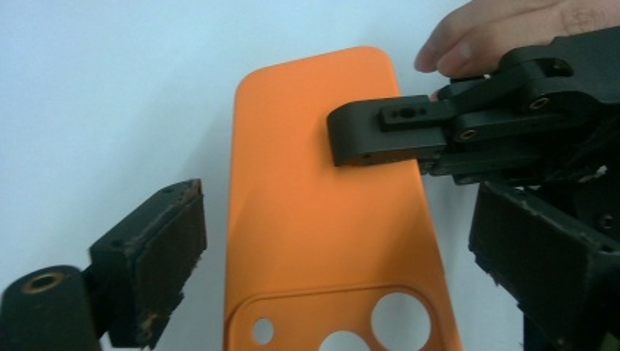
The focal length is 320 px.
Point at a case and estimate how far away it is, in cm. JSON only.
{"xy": [329, 220], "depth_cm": 11.7}
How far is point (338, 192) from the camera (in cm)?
12.0
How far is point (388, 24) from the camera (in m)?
0.323
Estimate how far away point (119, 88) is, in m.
0.240
